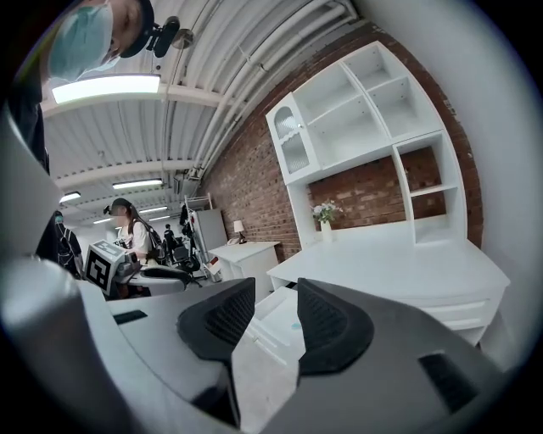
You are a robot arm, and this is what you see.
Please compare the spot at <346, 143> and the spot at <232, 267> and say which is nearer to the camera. the spot at <346, 143>
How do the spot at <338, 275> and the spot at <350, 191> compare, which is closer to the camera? the spot at <338, 275>
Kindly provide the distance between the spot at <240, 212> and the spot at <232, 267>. 40 inches
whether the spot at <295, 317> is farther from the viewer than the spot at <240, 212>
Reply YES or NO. NO
